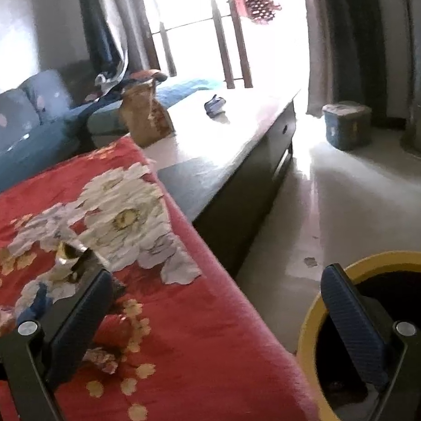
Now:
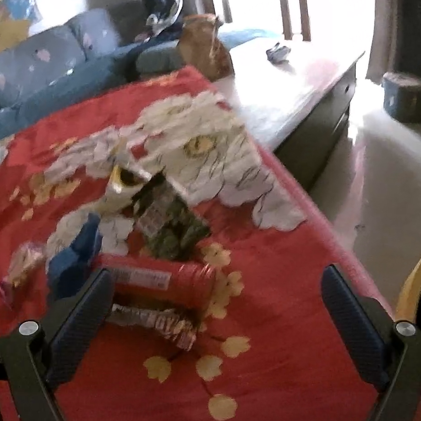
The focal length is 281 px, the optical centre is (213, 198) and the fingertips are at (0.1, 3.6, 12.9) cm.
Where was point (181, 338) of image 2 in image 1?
[106, 365]
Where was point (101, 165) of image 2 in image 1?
[51, 241]
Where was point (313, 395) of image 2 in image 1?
[197, 401]
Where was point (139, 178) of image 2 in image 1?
[78, 251]
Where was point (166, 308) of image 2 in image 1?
[97, 347]
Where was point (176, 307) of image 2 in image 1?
[103, 345]
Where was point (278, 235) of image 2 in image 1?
[178, 288]
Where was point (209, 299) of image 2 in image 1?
[127, 339]
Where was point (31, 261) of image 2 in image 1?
[4, 320]
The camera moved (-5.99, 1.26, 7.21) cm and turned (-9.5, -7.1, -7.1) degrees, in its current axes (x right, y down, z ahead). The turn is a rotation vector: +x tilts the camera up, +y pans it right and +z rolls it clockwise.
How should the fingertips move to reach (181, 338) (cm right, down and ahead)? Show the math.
Same point in image 1: (106, 365)
Lens distortion: too large to triangulate
Depth by eye ≈ 15.3 cm
Right of the camera ≈ -2.0 cm
Down from the camera ≈ 8.4 cm
From the fingertips = (right, down, depth) − fingertips = (-2.0, 8.4, 15.3) − (0.1, 3.6, 12.9) = (-2.1, 4.8, 2.4) cm
Between the fingers? no
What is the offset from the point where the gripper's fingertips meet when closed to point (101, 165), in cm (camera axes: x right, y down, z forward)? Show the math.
Same point in image 1: (51, 241)
Lens distortion: too large to triangulate
Depth by eye ≈ 33.3 cm
Right of the camera ≈ -14.2 cm
Down from the camera ≈ -4.1 cm
From the fingertips = (right, down, depth) − fingertips = (-14.2, -4.1, 33.3) − (0.1, 3.6, 12.9) = (-14.3, -7.7, 20.4) cm
Between the fingers? no
